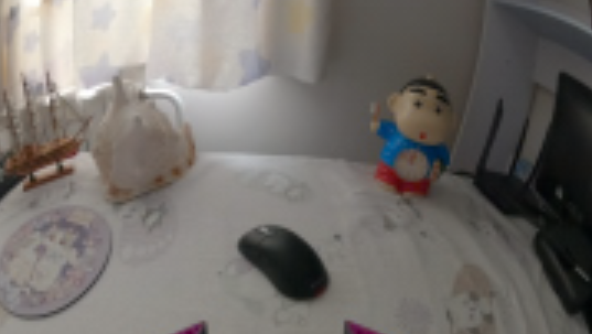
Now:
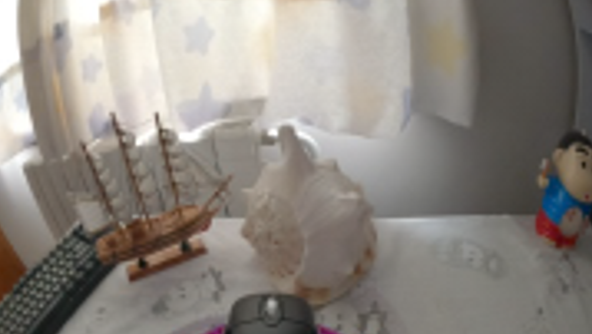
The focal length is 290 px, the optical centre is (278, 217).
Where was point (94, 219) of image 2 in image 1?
[5, 144]
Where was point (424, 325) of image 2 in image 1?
[195, 222]
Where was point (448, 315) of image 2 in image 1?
[220, 219]
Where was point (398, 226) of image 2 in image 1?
[218, 159]
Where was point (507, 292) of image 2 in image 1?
[298, 213]
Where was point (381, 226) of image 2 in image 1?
[204, 157]
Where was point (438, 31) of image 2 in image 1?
[294, 2]
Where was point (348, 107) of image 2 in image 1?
[200, 67]
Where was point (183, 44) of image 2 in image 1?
[90, 23]
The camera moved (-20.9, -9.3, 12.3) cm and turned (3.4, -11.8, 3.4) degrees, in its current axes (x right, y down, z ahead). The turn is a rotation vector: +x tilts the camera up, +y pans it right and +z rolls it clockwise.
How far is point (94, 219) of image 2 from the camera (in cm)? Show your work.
Match in image 1: (5, 144)
Lens distortion: too large to triangulate
Estimated depth ≈ 31.9 cm
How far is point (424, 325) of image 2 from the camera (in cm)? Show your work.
Match in image 1: (195, 222)
Lens distortion: too large to triangulate
Estimated depth ≈ 29.9 cm
